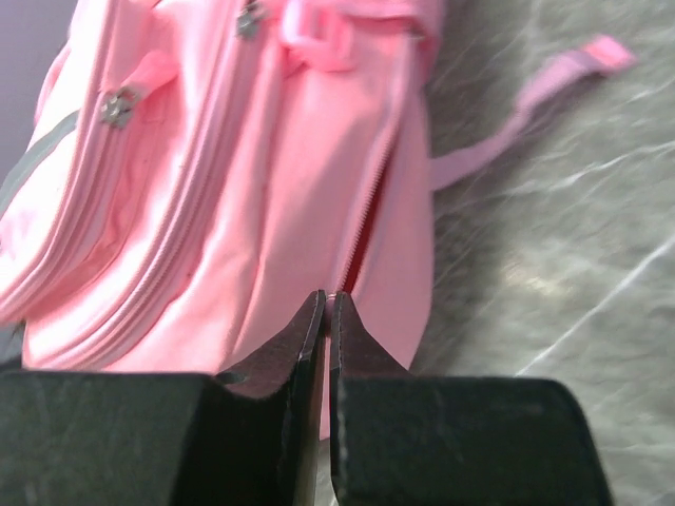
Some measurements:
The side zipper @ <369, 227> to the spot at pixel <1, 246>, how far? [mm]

roughly 180 millimeters

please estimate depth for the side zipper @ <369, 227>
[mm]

roughly 176 millimeters

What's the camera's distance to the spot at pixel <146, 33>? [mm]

roughly 171 millimeters

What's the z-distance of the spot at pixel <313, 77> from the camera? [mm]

roughly 171 millimeters

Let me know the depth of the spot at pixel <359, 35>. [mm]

roughly 173 millimeters

